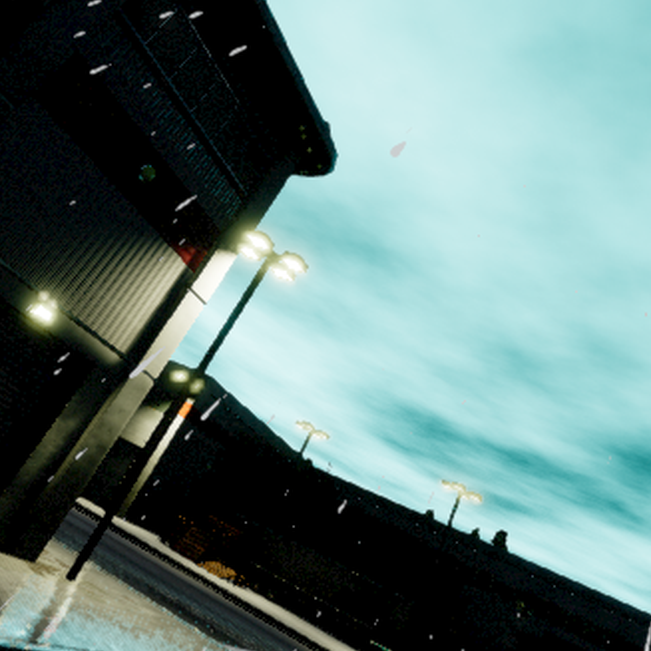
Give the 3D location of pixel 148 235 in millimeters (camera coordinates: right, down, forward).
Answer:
(-4631, -2564, 17347)

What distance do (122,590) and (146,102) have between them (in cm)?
1355

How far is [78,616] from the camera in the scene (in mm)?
14552

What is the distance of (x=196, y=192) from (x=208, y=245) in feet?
5.83

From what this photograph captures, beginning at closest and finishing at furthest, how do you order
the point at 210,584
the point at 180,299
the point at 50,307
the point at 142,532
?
the point at 50,307
the point at 180,299
the point at 210,584
the point at 142,532

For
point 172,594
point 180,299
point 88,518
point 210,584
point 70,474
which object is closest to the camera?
point 70,474

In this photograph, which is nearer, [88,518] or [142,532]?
[88,518]

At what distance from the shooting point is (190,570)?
3793cm

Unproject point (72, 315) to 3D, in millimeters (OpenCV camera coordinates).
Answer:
(-5860, -454, 15951)

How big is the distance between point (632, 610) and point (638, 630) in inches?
53.3

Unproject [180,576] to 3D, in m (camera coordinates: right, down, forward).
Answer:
(-6.87, 11.73, 35.14)

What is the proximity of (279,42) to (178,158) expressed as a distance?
431 cm

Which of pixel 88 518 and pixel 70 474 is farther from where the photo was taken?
pixel 88 518

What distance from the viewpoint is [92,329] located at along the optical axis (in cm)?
1690

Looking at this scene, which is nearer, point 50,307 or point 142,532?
point 50,307

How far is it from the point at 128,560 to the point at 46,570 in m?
13.8

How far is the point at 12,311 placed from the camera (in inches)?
609

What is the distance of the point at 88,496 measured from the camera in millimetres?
50846

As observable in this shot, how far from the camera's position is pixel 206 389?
5155 centimetres

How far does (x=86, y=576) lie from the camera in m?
19.5

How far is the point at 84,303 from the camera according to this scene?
16438 mm

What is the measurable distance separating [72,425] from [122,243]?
4.64 meters

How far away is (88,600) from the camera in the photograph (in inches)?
652
